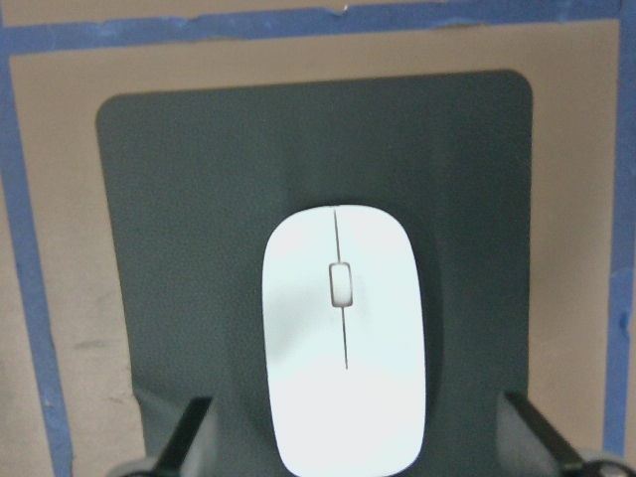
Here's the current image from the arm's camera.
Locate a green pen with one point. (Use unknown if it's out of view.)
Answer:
unknown
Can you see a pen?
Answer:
no
depth from camera for the white mouse
Measure in inches. Digits only. (Use unknown if it's out of view.)
Answer:
6.5
Tell me the distance from the camera to the surface at (x=33, y=175). Measure in inches. Digits only.
Answer:
6.8
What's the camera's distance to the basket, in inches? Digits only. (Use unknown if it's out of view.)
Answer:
unknown
